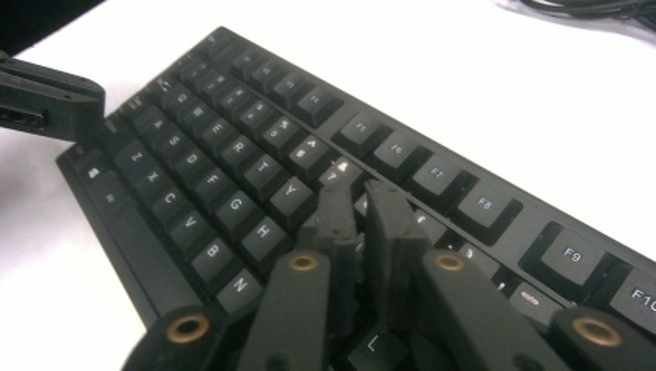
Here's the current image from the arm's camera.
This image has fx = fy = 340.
<question>For this image, determine the depth of the spot at (628, 34).</question>
<answer>I'd say 6.4 inches.</answer>
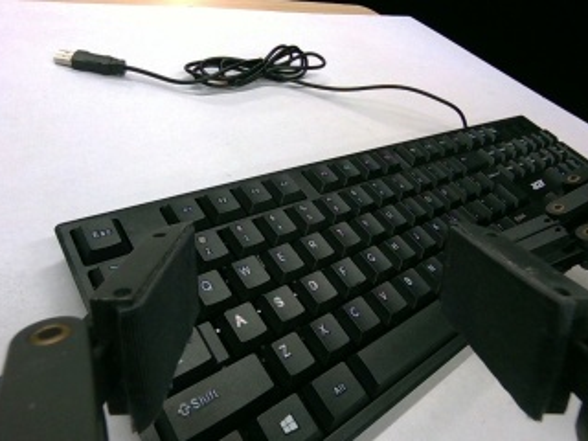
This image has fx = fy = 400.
<question>For this image, determine the depth of the spot at (52, 192).</question>
<answer>I'd say 7.7 inches.</answer>
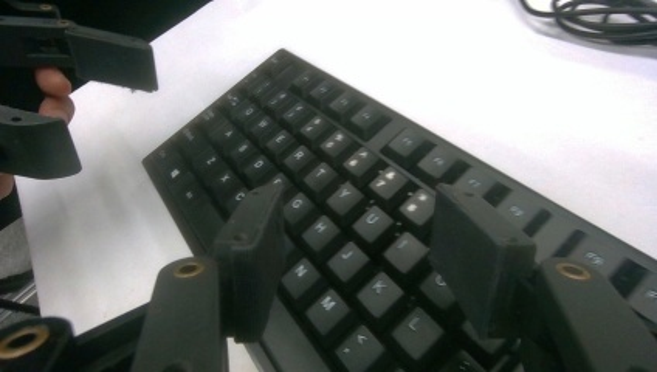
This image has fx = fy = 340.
<question>For this image, determine the depth of the spot at (451, 39).</question>
<answer>I'd say 9.0 inches.</answer>
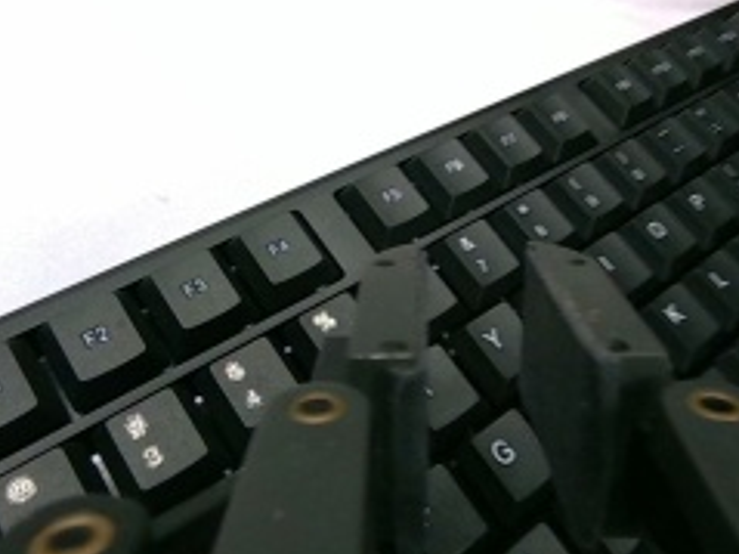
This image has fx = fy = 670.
<question>For this image, determine the depth of the spot at (452, 143).</question>
<answer>I'd say 6.4 inches.</answer>
